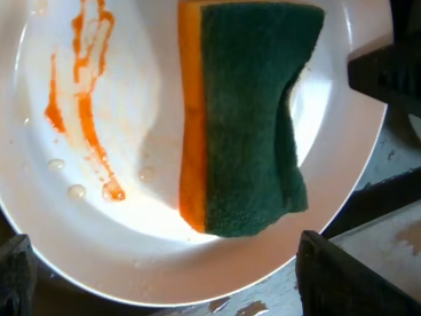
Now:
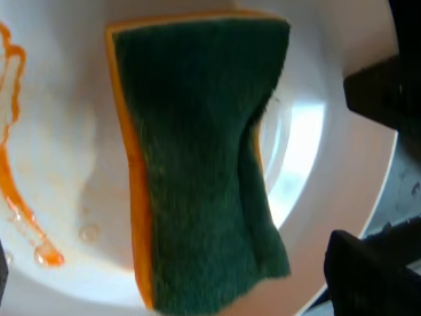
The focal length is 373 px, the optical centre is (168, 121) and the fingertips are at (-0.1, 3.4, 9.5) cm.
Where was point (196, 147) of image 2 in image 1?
[255, 100]
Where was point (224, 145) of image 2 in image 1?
[273, 101]
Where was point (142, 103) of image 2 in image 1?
[217, 63]
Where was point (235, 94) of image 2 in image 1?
[284, 61]
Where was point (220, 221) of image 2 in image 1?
[265, 160]
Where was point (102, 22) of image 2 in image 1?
out of view
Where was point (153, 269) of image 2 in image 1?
[208, 198]
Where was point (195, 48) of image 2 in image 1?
[263, 21]
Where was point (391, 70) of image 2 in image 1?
[387, 55]
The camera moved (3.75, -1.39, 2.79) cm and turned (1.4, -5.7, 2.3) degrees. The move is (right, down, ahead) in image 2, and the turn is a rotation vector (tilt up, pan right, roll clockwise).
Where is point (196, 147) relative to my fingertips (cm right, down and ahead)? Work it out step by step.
Match in image 1: (255, 100)
Lens distortion: small
Corrected for the turn = (255, 100) rotated by (-1.4, 5.7, -2.3) degrees = (294, 104)
Disparity in x = 294 - 196 = 98 px
Pixels from centre = 294 - 168 = 126 px
Depth = (focal length × move right - pixels from centre × move ahead) / disparity = (373 × 3.75 - 126 × 2.79) / 98 = (1398.75 - 351.54) / 98 = 1047.21 / 98 = 10.7 cm
Right of the camera = (x - centre x) × depth / focal length = (196 - 168) × 10.7 / 373 = 0.8 cm
Down from the camera = (y - centre y) × depth / focal length = (147 - 121) × 10.7 / 373 = 0.7 cm
Offset = (right, down, depth) - fingertips = (0.8, 0.7, 10.7) - (-0.1, 3.4, 9.5) = (0.9, -2.7, 1.2) cm
Would closing now pinch that exact spot? no
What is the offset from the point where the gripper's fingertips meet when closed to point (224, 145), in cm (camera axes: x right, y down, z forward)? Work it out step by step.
Match in image 1: (273, 101)
Lens distortion: small
Corrected for the turn = (273, 101) rotated by (-1.4, 5.7, -2.3) degrees = (313, 105)
Disparity in x = 313 - 224 = 89 px
Pixels from centre = 313 - 168 = 145 px
Depth = (focal length × move right - pixels from centre × move ahead) / disparity = (373 × 3.75 - 145 × 2.79) / 89 = (1398.75 - 404.55) / 89 = 994.2 / 89 = 11.2 cm
Right of the camera = (x - centre x) × depth / focal length = (224 - 168) × 11.2 / 373 = 1.7 cm
Down from the camera = (y - centre y) × depth / focal length = (145 - 121) × 11.2 / 373 = 0.7 cm
Offset = (right, down, depth) - fingertips = (1.7, 0.7, 11.2) - (-0.1, 3.4, 9.5) = (1.8, -2.7, 1.7) cm
Would closing now pinch that exact spot? no
